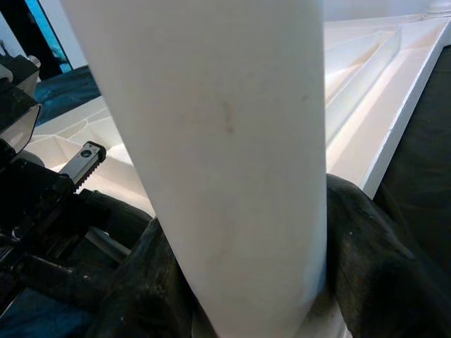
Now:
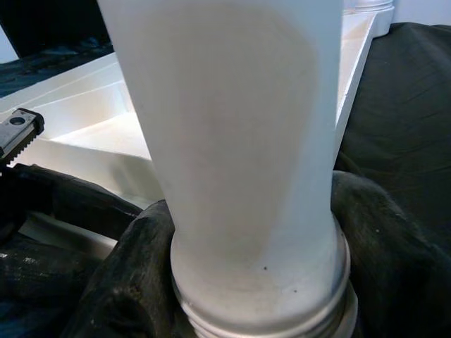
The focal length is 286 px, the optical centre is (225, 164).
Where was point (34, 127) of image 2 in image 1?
[98, 157]
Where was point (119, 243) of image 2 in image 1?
on the gripper
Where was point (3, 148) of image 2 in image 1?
[74, 178]
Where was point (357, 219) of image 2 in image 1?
on the gripper
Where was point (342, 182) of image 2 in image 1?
on the gripper
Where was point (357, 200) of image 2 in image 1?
on the gripper
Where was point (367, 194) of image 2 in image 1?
on the gripper
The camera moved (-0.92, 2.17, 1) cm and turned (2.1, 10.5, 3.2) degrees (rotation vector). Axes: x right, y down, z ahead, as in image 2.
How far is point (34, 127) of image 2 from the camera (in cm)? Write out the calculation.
Match in image 1: (98, 157)
Lens distortion: small
Without the rotation = (98, 157) rotated by (-2.1, -10.5, -3.2) degrees = (29, 177)
Disparity in y = 177 - 127 = 50 px
Pixels from centre = 177 - 164 = 13 px
Depth = (focal length * move down - pixels from centre * move ahead) / disparity = (286 * 2.17 - 13 * 1) / 50 = (620.62 - 13) / 50 = 607.62 / 50 = 12.2 cm
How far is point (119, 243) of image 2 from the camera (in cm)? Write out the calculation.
Match in image 1: it moves with the camera, so can't triangulate
Estimated depth: about 6.7 cm
